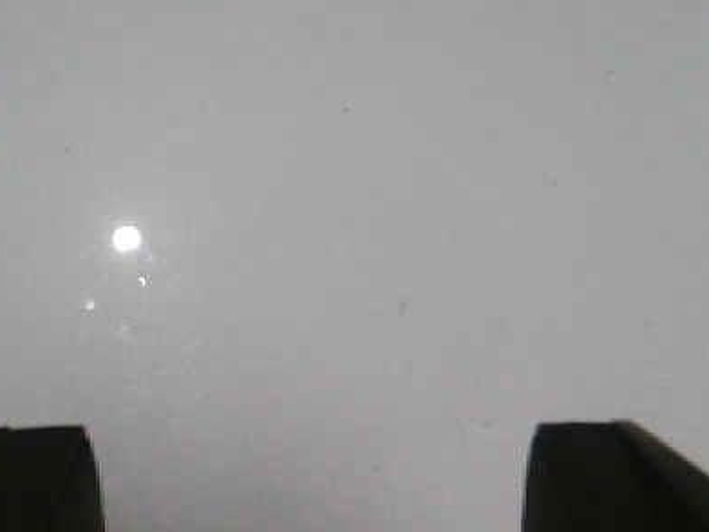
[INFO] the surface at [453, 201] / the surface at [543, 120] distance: 0.073 m.
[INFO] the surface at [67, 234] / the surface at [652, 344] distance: 0.267 m.
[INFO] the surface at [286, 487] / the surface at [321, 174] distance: 0.155 m.
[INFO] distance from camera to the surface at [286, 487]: 0.354 m.
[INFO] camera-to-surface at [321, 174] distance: 0.433 m.
